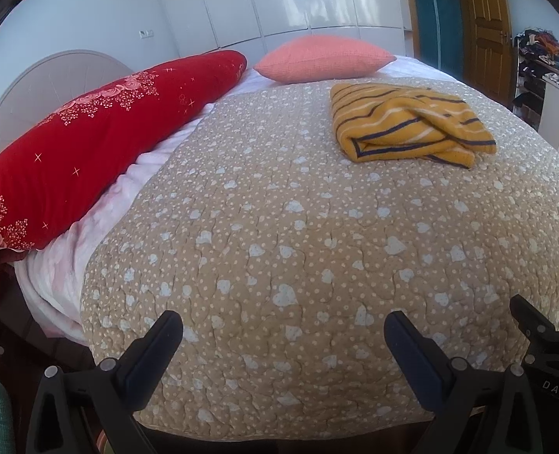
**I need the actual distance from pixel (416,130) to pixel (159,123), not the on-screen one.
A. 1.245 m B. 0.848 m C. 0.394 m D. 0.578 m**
D. 0.578 m

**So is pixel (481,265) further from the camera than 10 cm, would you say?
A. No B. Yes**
B. Yes

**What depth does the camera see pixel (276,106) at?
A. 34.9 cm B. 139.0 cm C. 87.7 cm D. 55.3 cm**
D. 55.3 cm

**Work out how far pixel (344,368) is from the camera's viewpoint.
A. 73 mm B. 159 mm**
B. 159 mm

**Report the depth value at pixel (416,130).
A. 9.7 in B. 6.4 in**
A. 9.7 in

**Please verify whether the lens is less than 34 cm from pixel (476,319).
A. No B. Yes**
B. Yes

